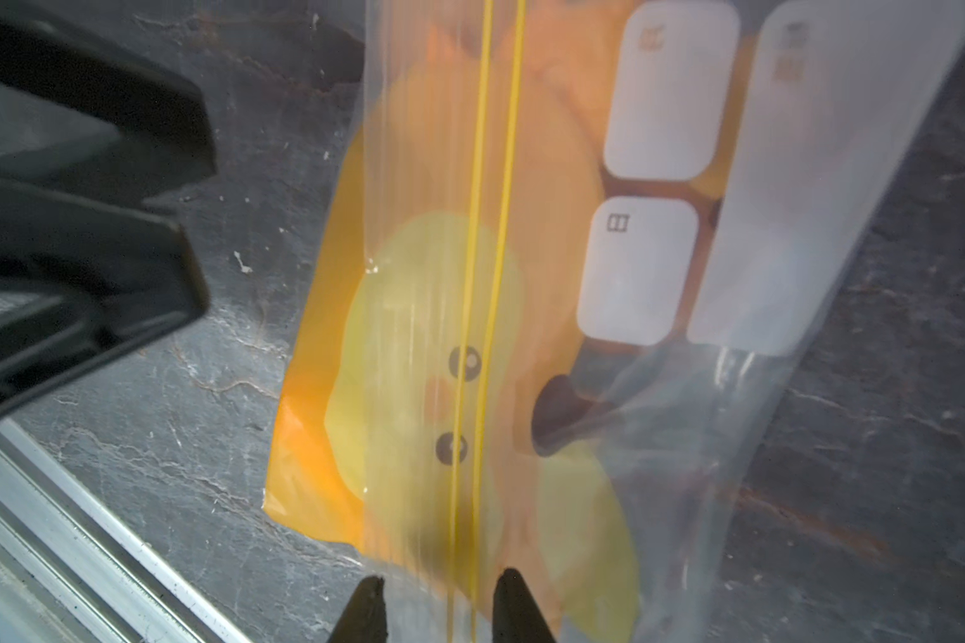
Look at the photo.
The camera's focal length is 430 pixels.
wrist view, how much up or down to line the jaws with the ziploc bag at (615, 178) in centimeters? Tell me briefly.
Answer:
8.0 centimetres up in the wrist view.
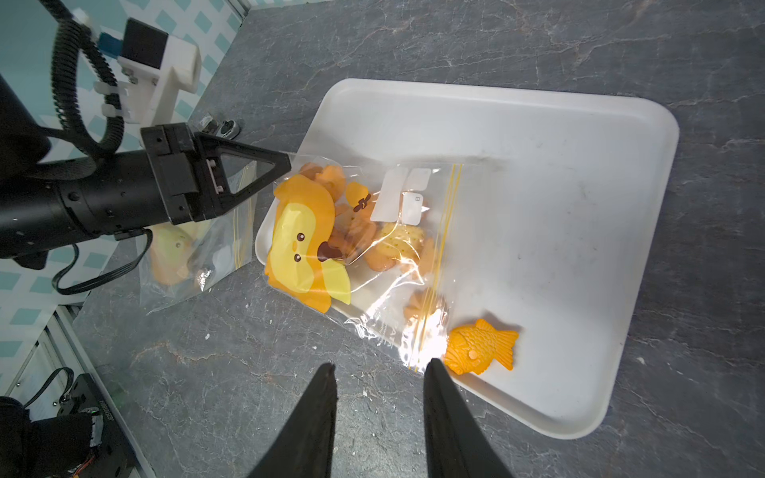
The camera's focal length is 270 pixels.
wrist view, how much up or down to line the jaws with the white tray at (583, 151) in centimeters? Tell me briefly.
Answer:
3.8 centimetres up in the wrist view.
